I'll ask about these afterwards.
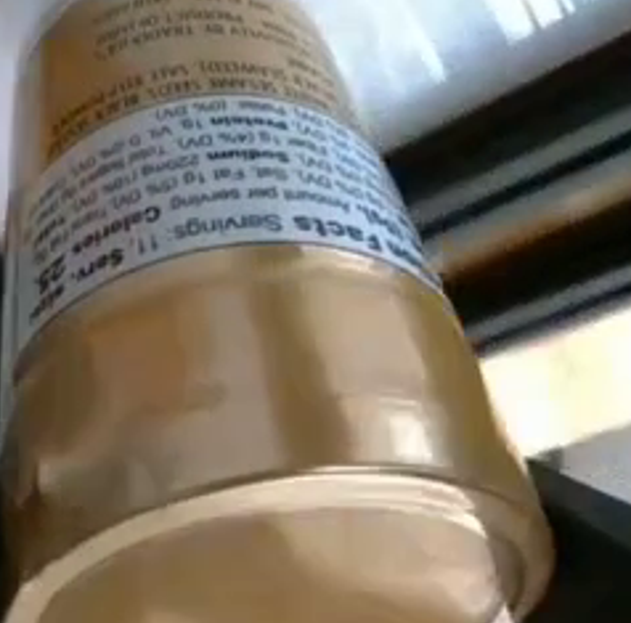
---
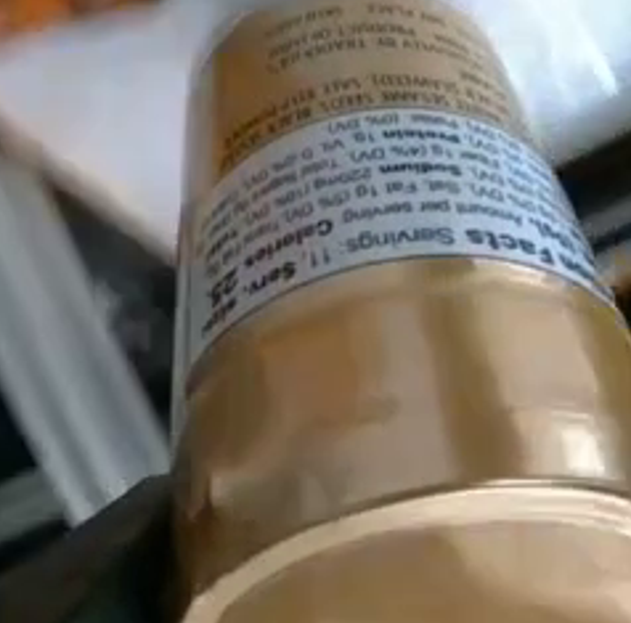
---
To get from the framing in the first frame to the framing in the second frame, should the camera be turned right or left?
left
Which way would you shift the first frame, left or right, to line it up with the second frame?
right
